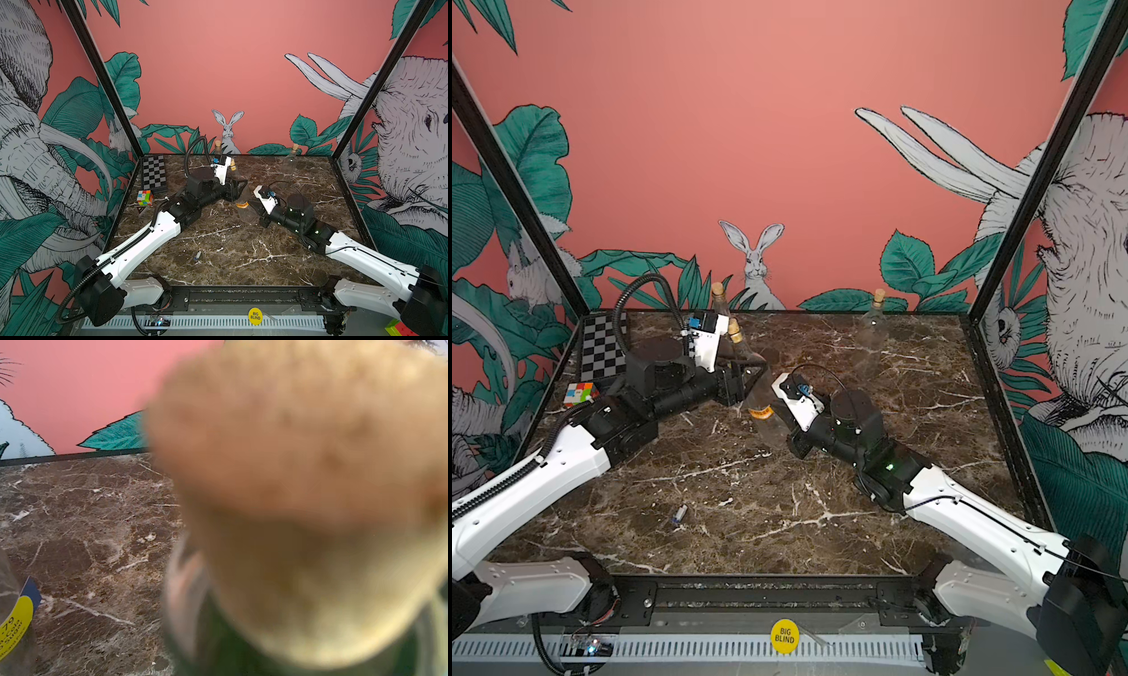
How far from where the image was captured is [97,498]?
50.6 cm

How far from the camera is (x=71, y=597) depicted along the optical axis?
406 millimetres

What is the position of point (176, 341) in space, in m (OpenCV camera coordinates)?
(-0.070, -0.254, 0.521)

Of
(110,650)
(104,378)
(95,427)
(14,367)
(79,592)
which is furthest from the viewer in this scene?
(95,427)

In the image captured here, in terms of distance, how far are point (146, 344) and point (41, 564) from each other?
1.082 ft

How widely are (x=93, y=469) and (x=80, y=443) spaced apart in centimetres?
6.4

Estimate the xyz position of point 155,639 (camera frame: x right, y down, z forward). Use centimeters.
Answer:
(-8.0, 15.2, 39.5)

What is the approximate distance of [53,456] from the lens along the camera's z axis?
1.815 ft

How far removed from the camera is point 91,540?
1.508ft

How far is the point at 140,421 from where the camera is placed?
23.59 inches

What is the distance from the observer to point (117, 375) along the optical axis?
0.52 meters

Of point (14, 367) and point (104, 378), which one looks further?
point (104, 378)

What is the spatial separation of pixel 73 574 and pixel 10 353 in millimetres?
271

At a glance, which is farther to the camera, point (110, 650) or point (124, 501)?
point (124, 501)

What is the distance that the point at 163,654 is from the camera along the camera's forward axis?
0.39 metres

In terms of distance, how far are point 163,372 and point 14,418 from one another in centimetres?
21.9

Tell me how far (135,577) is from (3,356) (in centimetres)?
30.4

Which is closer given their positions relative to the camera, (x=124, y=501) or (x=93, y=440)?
(x=124, y=501)

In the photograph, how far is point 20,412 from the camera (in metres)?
0.49

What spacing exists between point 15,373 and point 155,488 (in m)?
0.22

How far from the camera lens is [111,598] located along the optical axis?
1.360 ft

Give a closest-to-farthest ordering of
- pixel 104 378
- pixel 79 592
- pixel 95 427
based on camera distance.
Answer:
pixel 79 592 → pixel 104 378 → pixel 95 427

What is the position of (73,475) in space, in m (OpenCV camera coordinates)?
(-0.222, -0.046, 0.521)
